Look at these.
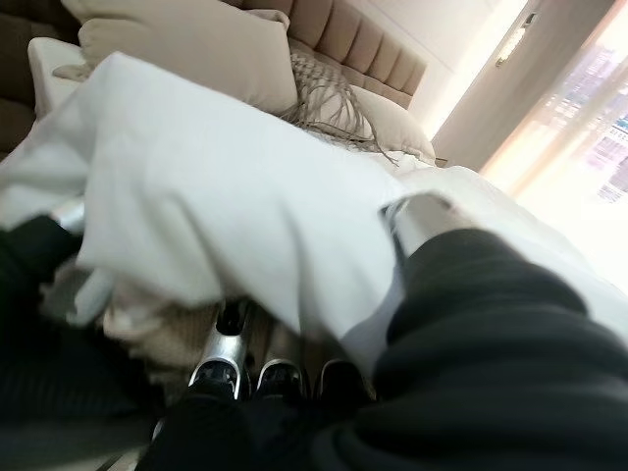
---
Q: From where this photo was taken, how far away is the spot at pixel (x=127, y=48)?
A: Roughly 0.660 m.
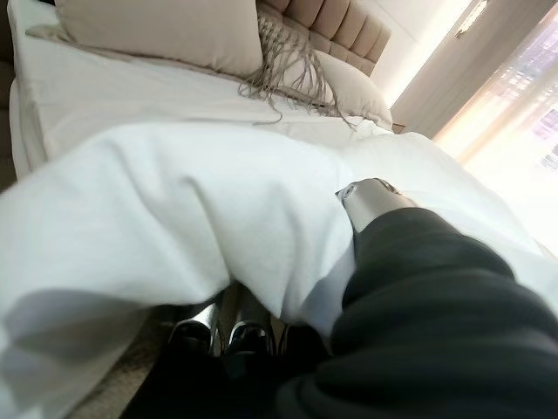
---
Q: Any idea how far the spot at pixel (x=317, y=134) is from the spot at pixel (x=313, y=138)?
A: About 0.036 m apart.
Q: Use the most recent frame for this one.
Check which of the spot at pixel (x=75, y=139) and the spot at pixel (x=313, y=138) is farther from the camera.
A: It would be the spot at pixel (x=313, y=138).
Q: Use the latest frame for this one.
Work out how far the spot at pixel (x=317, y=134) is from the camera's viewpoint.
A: Roughly 0.854 m from the viewpoint.
